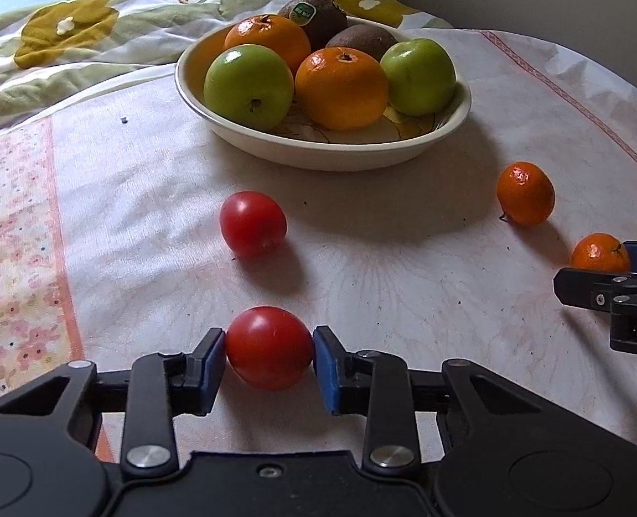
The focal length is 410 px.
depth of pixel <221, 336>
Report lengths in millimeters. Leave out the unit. 135
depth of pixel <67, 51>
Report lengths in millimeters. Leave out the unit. 633
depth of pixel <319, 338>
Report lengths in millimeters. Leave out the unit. 135
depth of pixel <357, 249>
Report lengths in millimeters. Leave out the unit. 205
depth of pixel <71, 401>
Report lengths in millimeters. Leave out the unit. 71
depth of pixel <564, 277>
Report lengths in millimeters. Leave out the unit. 177
